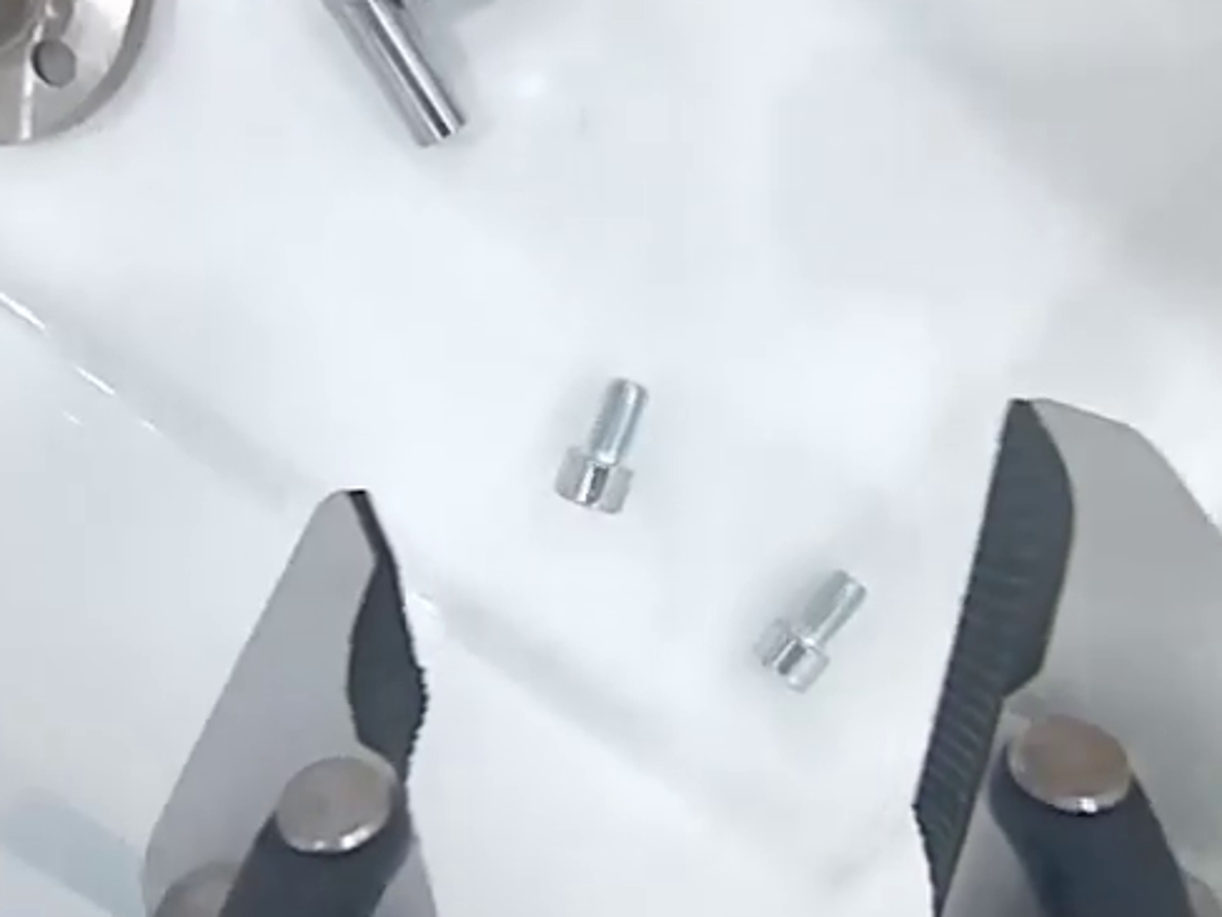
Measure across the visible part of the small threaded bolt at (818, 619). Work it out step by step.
Real span ≈ 2.4 cm
Edge pixels: (777, 675), (850, 577)
Span in pixels = sqrt((850 - 777)^2 + (675 - 577)^2) = 122 px
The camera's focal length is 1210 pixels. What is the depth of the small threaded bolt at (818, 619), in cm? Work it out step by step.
Depth = focal length * real span / span in pixels = 1210 * 2.4 / 122 = 23.8 cm
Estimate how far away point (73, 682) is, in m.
0.22
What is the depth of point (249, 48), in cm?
19.0
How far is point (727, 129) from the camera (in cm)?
19.5
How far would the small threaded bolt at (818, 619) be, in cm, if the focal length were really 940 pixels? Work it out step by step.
Depth = focal length * real span / span in pixels = 940 * 2.4 / 122 = 18.5 cm
